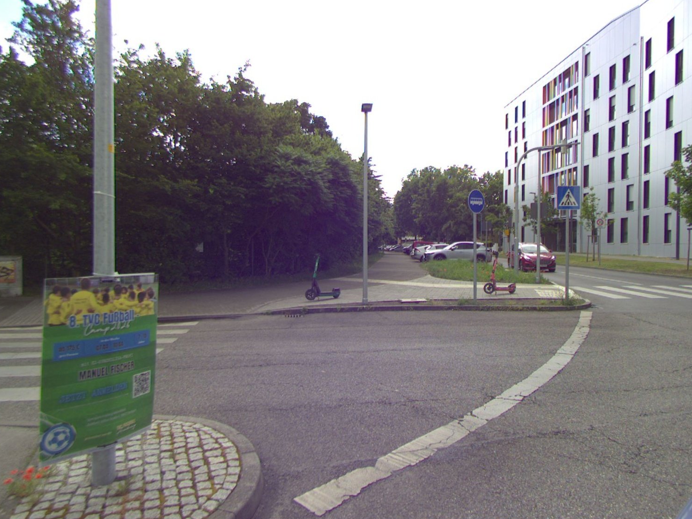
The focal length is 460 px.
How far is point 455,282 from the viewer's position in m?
16.5

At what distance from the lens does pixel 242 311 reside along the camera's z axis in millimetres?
11485

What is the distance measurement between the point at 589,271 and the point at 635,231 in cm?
2056

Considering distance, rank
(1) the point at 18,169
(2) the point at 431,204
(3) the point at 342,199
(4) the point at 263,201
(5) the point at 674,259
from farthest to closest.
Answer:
(2) the point at 431,204 > (5) the point at 674,259 > (3) the point at 342,199 > (4) the point at 263,201 > (1) the point at 18,169

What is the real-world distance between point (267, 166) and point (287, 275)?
4.44 m

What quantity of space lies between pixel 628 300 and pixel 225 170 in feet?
44.9

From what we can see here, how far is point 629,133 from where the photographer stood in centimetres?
4097

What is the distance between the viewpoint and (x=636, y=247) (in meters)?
39.9

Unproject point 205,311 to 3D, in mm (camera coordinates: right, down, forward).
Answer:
(-3443, 1221, 11453)

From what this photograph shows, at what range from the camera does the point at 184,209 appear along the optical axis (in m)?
16.6

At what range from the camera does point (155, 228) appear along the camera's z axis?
16164 millimetres

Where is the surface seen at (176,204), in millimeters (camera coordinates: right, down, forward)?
(-5857, -1849, 15986)

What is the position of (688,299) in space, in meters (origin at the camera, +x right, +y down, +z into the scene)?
(8.84, 0.99, 11.82)

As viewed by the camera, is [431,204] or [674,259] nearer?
[674,259]

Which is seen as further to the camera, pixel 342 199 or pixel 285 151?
pixel 342 199

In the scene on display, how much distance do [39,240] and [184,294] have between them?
674 centimetres

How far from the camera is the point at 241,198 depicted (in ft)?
53.0

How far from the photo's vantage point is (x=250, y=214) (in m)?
18.5

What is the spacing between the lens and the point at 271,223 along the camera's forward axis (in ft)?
61.5

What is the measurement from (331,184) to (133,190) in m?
7.21

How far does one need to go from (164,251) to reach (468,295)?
10.8 meters

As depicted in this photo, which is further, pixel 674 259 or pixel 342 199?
pixel 674 259

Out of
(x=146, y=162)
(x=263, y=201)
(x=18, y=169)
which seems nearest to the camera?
(x=18, y=169)
